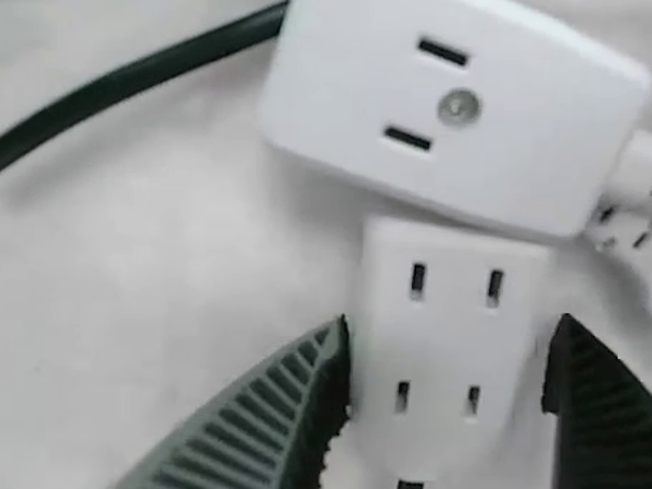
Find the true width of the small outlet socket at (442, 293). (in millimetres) ~29 millimetres.
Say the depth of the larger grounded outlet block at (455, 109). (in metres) ~0.088 metres.
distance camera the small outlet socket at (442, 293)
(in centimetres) ~10.2 centimetres.
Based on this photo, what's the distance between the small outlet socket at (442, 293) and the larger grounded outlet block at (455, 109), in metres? ~0.030 metres.
